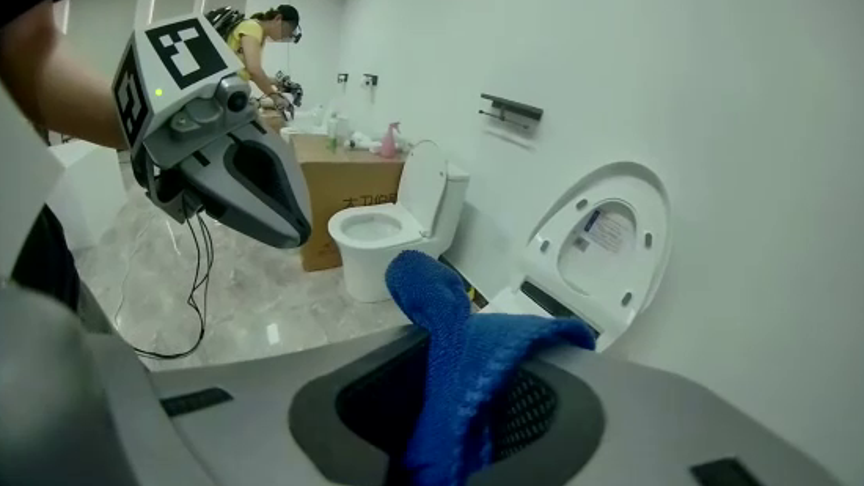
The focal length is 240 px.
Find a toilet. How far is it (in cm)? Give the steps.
Location: (437, 176)
Edge pixels: (344, 270), (462, 171)
Size in the image = sqrt((462 - 344)^2 + (270 - 171)^2) = 154 px
True size ≈ 74.6 cm
Distance from the camera = focal length * true size / size in the image = 240 * 74.6 / 154 = 116.3 cm
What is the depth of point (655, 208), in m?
0.61
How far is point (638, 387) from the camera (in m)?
0.05
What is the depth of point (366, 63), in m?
2.38
